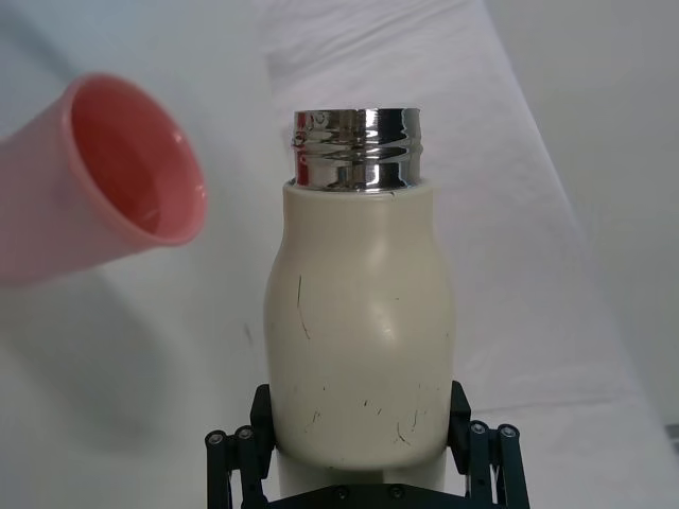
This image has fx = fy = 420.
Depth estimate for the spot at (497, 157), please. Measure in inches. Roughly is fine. Approximately 20 in.
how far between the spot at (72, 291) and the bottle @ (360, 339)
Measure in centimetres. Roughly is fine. Approximately 15 cm.
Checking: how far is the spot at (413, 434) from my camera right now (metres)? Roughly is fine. Approximately 0.14 m.
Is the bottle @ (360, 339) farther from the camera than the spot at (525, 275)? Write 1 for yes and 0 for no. 0
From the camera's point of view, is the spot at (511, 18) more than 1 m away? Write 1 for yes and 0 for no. 0
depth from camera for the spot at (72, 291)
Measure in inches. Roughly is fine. Approximately 8 in.
